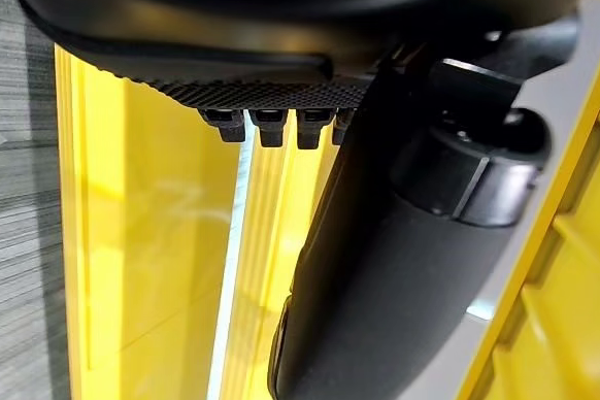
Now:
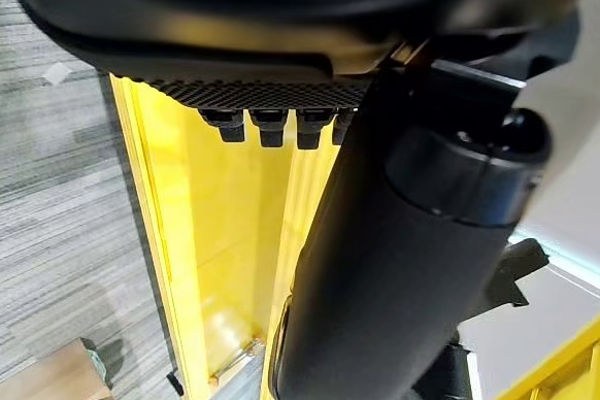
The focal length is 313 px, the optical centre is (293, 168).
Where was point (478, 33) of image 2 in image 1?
on the gripper
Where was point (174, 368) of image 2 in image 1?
out of view
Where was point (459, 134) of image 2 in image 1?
on the gripper
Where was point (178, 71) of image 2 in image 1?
on the gripper
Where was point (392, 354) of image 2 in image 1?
on the gripper
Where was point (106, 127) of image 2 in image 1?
[31, 196]
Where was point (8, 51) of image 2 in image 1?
out of view
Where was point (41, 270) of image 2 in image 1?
out of view
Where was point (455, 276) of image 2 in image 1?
on the gripper
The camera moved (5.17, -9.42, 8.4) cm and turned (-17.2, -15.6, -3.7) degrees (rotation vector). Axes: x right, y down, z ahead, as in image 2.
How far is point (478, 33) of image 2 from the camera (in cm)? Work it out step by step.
Match in image 1: it moves with the camera, so can't triangulate
Estimated depth ≈ 4.7 cm
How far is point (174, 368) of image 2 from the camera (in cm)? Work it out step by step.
Match in image 1: out of view, so can't triangulate
Estimated depth ≈ 124.7 cm
